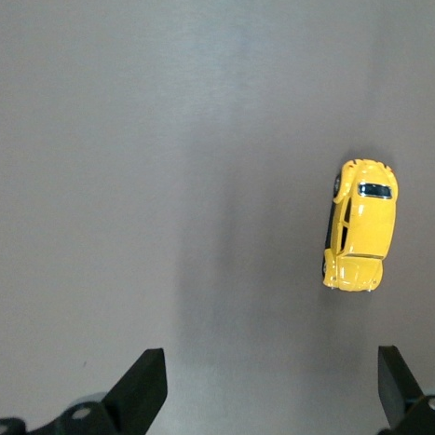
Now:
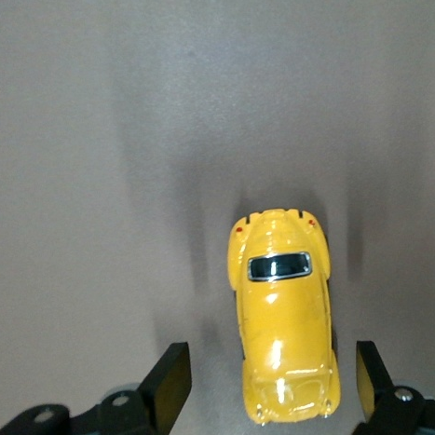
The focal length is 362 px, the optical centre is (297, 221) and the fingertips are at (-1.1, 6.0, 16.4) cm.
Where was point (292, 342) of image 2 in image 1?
[373, 236]
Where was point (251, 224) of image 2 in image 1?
[357, 165]
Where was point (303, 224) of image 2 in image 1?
[387, 171]
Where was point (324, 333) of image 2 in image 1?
[389, 235]
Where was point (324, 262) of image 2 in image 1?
[396, 194]
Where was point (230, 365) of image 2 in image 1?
[312, 250]
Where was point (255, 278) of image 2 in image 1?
[361, 193]
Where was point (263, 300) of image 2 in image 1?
[364, 206]
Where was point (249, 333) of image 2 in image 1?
[352, 224]
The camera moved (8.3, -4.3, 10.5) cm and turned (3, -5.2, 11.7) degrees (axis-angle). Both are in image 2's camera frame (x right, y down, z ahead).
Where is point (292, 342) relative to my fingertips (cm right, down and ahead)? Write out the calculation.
In image 1: (373, 236)
Lens distortion: small
With the camera's turn undone = (373, 236) rotated by (-3, 5.2, -11.7) degrees = (412, 236)
Shift in x = 412 - 292 = 120 px
Pixels from centre = 412 - 297 = 115 px
Depth = (focal length · move right - pixels from centre · move ahead) / shift = (362 · 8.3 - 115 · 10.5) / 120 = (3004.6 - 1207.5) / 120 = 1797.1 / 120 = 15.0 cm
Right of the camera = (x - centre x) · depth / focal length = (292 - 297) · 15.0 / 362 = -0.2 cm
Down from the camera = (y - centre y) · depth / focal length = (342 - 221) · 15.0 / 362 = 5.0 cm
Offset = (right, down, depth) - fingertips = (-0.2, 5.0, 15.0) - (-1.1, 6.0, 16.4) = (0.9, -1.0, -1.4) cm
Between the fingers? maybe
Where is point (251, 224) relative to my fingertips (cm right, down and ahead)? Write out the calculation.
In image 1: (357, 165)
Lens distortion: small
With the camera's turn undone = (357, 165) rotated by (-3, 5.2, -11.7) degrees = (380, 169)
Shift in x = 380 - 251 = 129 px
Pixels from centre = 380 - 297 = 83 px
Depth = (focal length · move right - pixels from centre · move ahead) / shift = (362 · 8.3 - 83 · 10.5) / 129 = (3004.6 - 871.5) / 129 = 2133.1 / 129 = 16.5 cm
Right of the camera = (x - centre x) · depth / focal length = (251 - 297) · 16.5 / 362 = -2.1 cm
Down from the camera = (y - centre y) · depth / focal length = (224 - 221) · 16.5 / 362 = 0.1 cm
Offset = (right, down, depth) - fingertips = (-2.1, 0.1, 16.5) - (-1.1, 6.0, 16.4) = (-1.0, -5.9, 0.1) cm
Between the fingers? no
